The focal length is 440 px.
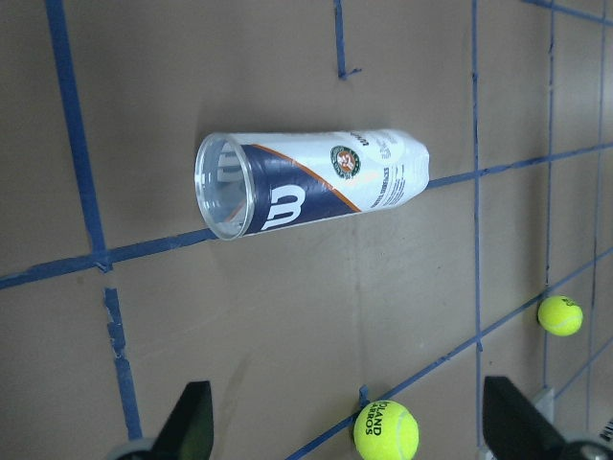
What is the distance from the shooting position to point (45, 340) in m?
0.286

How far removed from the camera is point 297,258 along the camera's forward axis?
0.416 meters

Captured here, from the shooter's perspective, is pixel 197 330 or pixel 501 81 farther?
pixel 501 81

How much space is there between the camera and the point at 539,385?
821 mm

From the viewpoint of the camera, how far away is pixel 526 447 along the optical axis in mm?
116

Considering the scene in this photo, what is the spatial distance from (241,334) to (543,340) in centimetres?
65.6

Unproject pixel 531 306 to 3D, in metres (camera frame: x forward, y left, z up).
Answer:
(0.761, -0.379, -0.132)

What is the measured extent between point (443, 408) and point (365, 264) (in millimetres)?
277

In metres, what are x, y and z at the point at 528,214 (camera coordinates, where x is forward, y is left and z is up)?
(0.717, -0.352, 0.024)

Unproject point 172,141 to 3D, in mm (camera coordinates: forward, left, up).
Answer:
(329, 102, 65)

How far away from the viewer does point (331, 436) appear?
46.8 cm

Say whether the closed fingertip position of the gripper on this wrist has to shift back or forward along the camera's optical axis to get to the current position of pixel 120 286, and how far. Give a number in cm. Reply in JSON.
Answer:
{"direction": "forward", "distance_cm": 15.3}

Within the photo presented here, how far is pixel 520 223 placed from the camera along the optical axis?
70.3cm

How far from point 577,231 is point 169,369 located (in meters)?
0.822

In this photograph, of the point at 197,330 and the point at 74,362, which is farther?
the point at 197,330

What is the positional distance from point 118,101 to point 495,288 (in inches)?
22.90

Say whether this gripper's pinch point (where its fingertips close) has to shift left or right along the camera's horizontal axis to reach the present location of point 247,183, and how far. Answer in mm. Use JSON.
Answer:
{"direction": "left", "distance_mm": 53}

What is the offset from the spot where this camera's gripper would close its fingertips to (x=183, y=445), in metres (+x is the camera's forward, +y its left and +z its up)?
(-0.045, 0.045, 0.002)

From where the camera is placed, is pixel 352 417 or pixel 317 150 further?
pixel 352 417

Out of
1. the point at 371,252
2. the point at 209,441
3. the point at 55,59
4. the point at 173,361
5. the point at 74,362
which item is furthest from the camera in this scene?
the point at 371,252

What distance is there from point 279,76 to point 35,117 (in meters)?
0.191

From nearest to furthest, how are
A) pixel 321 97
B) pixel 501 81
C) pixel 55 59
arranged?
pixel 55 59
pixel 321 97
pixel 501 81

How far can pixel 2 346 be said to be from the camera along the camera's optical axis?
27.1cm

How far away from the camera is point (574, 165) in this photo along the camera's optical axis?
32.35 inches

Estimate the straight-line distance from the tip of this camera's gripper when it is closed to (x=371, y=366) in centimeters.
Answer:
35.7

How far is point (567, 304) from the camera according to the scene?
2.435 ft

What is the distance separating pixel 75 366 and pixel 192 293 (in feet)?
0.305
